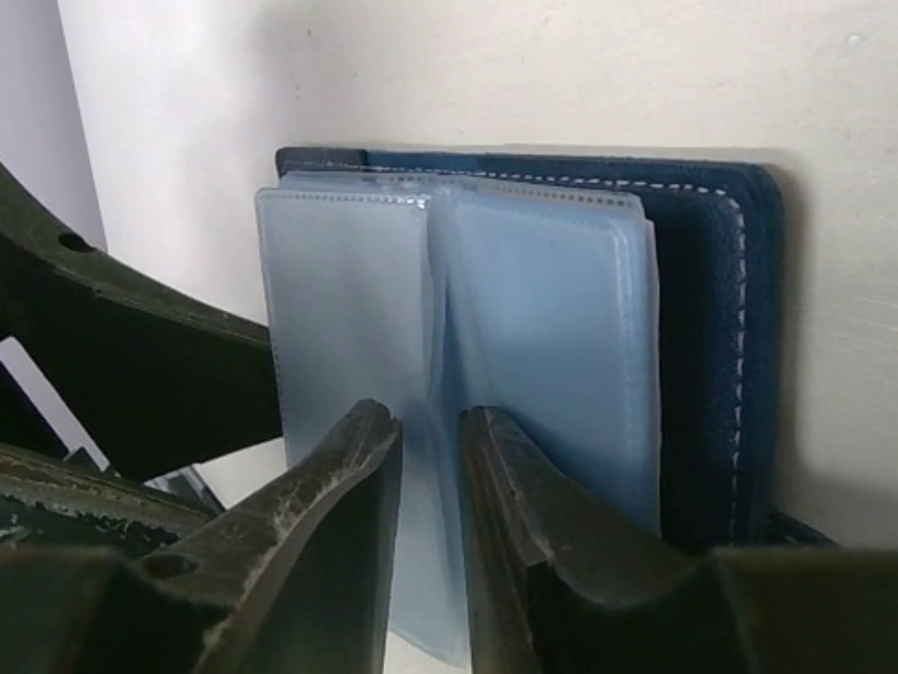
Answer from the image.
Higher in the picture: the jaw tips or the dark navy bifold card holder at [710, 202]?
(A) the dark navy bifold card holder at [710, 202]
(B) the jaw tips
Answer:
(A) the dark navy bifold card holder at [710, 202]
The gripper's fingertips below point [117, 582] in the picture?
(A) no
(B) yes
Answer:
(A) no
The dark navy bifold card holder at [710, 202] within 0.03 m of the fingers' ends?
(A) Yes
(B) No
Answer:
(B) No
